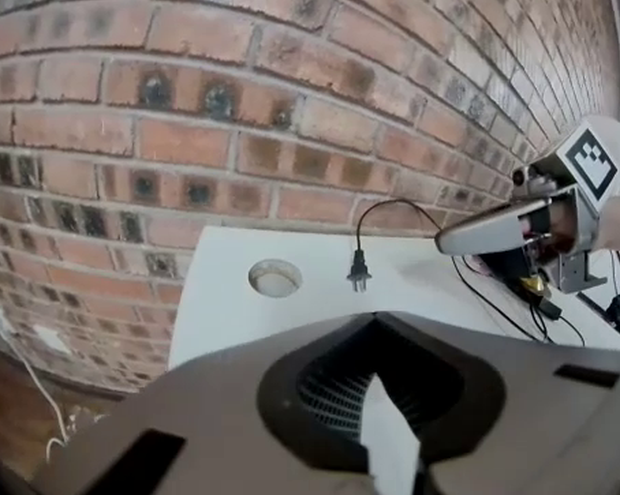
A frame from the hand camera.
Is the plug near (359,272) further away from the camera than the spot at (258,113)? Yes or no?
Answer:
Yes
is the camera less than 43 centimetres away from the spot at (406,79)
Yes or no?
Answer:
Yes
I want the one farther from the camera, the spot at (478,250) or the spot at (272,332).
Answer:
Of the two, the spot at (478,250) and the spot at (272,332), the farther is the spot at (272,332).
What's the depth of the spot at (197,68) in this frame?
Answer:
The spot at (197,68) sits 16.8 centimetres from the camera.
How far away does the spot at (280,194) sit from the point where this was shot?
Answer:
Measured from the camera, the spot at (280,194) is 28.0 centimetres away.
Camera distance of the spot at (482,312)?
Answer:
The range from the camera to the spot at (482,312) is 23.2 centimetres.
